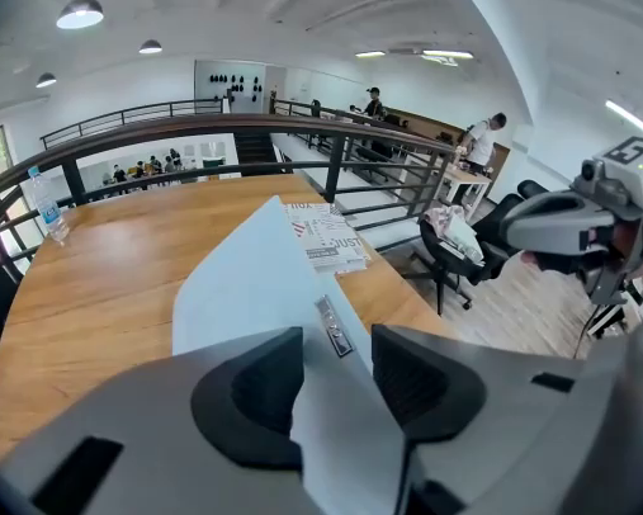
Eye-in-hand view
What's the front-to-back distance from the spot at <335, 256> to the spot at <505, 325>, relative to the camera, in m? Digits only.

0.84

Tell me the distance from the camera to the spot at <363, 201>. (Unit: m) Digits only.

2.31

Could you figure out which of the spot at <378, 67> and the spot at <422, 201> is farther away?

spot at <378, 67>

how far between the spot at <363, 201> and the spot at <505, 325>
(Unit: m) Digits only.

2.06

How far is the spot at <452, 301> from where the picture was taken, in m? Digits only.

1.40

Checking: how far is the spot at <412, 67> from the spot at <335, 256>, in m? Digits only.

7.38

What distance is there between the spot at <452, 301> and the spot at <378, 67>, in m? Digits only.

7.98

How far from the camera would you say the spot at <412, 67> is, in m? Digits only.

3.85

